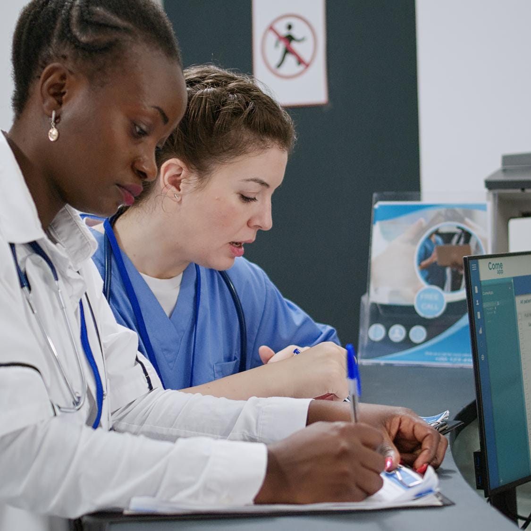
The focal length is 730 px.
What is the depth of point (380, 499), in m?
0.74
